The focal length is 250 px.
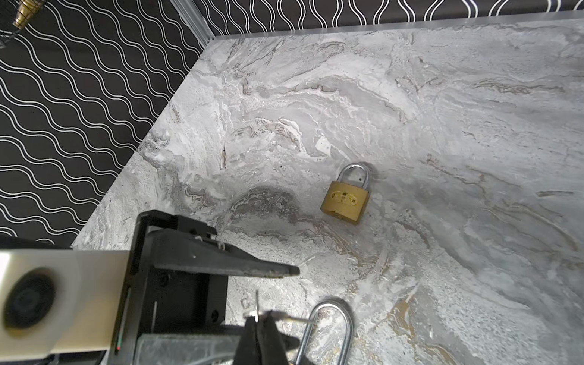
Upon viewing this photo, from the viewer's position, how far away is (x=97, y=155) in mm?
572

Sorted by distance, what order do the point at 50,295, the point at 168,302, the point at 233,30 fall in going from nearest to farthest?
1. the point at 50,295
2. the point at 168,302
3. the point at 233,30

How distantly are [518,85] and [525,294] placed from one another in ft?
0.71

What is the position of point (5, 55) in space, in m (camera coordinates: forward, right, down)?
(0.402, -0.535, -0.223)

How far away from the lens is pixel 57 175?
1.679ft

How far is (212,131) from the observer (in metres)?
0.50

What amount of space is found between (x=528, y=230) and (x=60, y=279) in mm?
354

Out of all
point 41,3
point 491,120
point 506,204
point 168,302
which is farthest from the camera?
point 41,3

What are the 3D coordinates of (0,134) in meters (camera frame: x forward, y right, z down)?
(0.420, -0.570, -0.089)

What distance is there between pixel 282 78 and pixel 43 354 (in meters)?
0.48

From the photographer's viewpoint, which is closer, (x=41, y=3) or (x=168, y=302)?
(x=168, y=302)

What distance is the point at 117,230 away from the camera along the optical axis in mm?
477

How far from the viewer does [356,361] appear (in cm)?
25.4

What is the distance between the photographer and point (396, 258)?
28.4 centimetres

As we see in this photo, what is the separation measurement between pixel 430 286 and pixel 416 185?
0.10m

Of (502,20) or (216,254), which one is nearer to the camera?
(216,254)

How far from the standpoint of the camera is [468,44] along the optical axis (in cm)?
37.1

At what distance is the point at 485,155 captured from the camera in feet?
0.99

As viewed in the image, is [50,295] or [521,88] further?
[521,88]

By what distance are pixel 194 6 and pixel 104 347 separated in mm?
769

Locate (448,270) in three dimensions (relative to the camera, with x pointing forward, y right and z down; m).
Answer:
(0.264, 0.150, 0.080)

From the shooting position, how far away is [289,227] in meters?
0.34

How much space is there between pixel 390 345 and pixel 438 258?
0.09 metres
